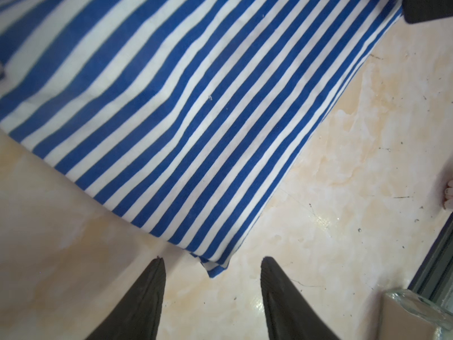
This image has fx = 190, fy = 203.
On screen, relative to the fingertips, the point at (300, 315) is lower.
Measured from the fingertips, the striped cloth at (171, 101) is 0.08 m away.
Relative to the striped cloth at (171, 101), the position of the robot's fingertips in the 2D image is lower.
